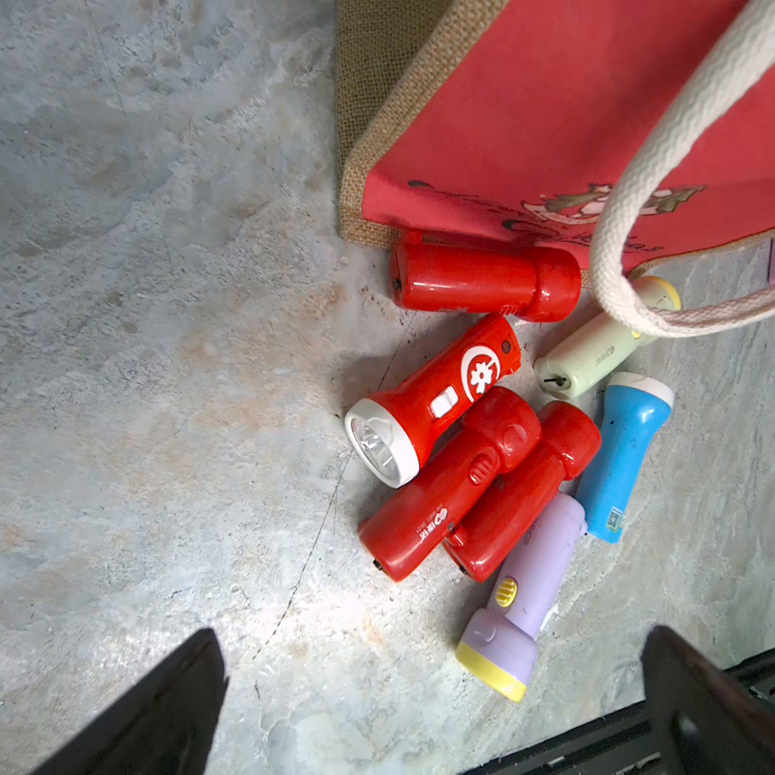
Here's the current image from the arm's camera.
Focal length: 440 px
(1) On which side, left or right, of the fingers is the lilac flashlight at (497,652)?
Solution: right
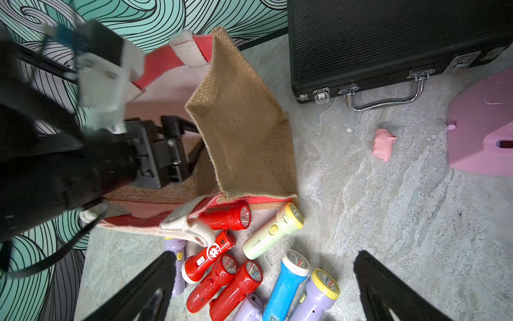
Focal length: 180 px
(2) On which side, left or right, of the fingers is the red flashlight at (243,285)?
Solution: left
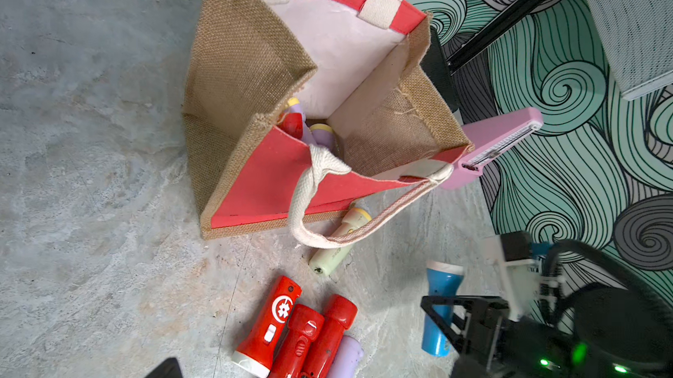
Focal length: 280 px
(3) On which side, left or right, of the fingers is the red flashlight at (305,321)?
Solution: left
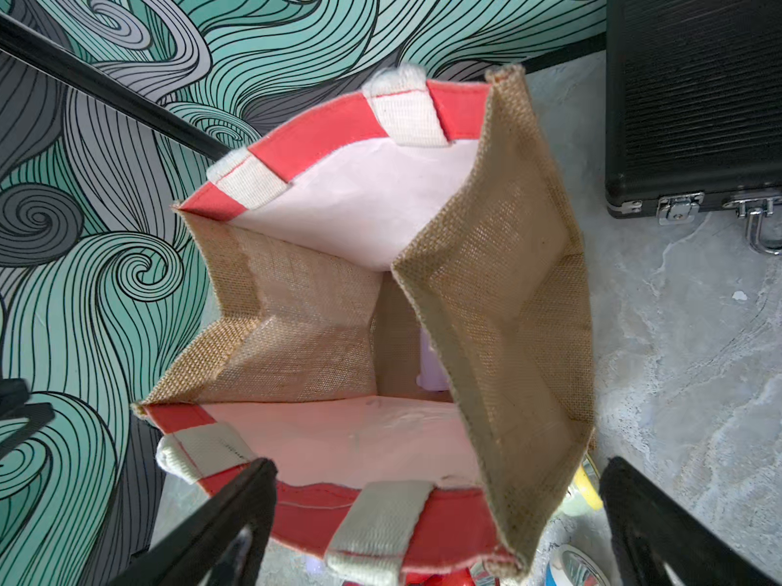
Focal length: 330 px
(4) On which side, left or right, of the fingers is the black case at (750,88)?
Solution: right
